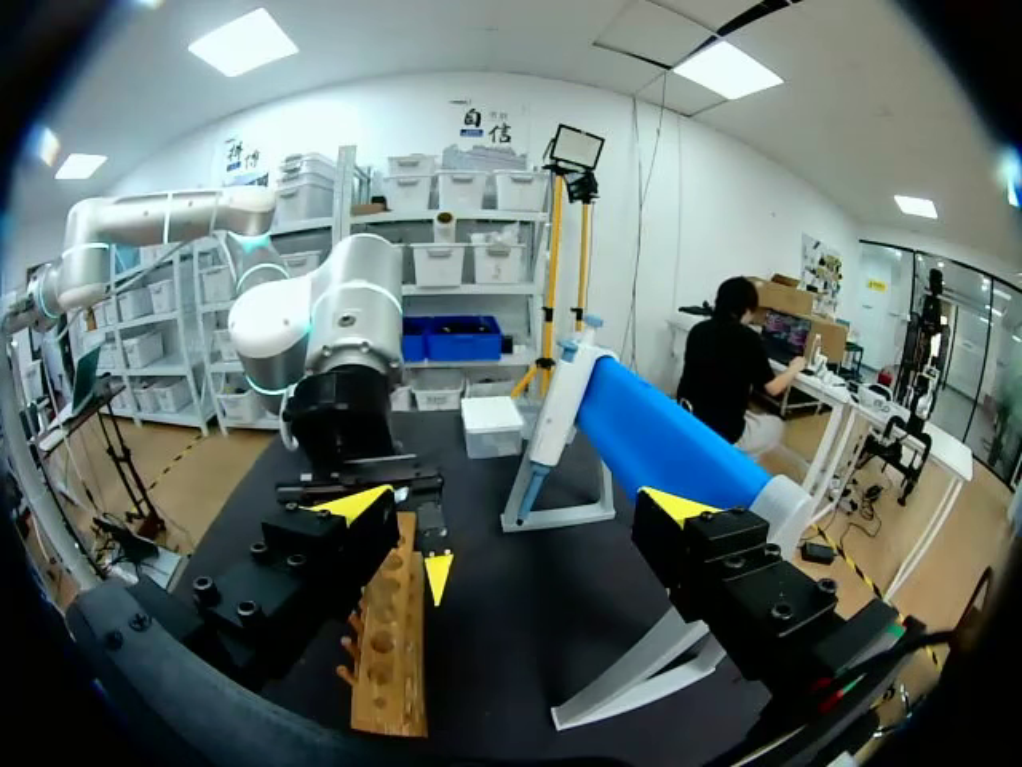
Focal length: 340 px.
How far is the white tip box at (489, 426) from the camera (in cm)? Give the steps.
True span ≈ 10.2 cm
Endpoints: (466, 428), (523, 425)
Apparent span = √((523 − 466)² + (428 − 425)²) = 57 px
Depth = focal length × true span / apparent span = 340 × 10.2 / 57 = 60.8 cm
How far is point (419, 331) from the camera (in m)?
2.144
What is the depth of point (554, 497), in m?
0.501
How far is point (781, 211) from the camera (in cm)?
250.3
